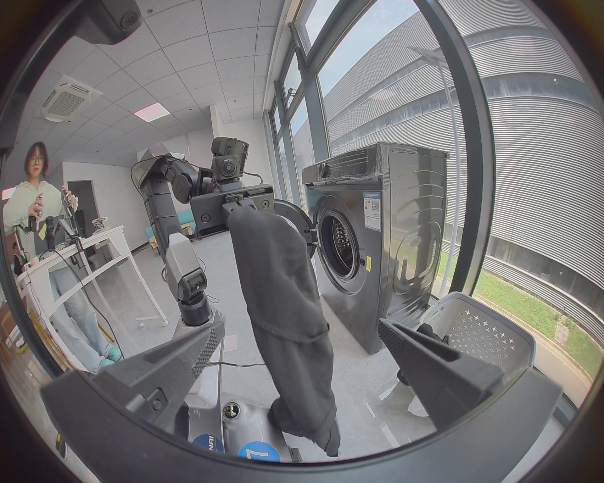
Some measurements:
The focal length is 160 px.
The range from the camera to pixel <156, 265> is 2.412 meters.
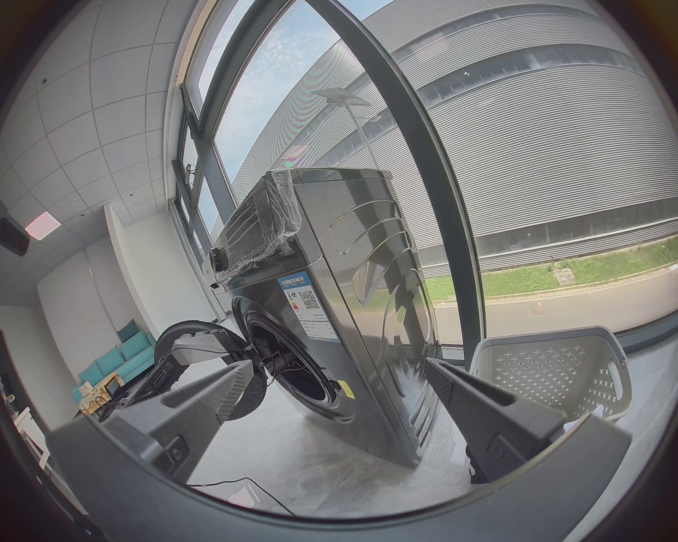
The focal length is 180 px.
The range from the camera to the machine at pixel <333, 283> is 0.253 meters.
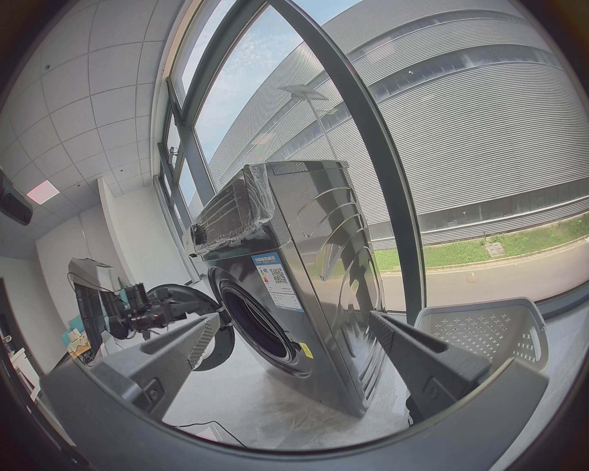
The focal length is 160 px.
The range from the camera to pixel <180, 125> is 1.363 meters.
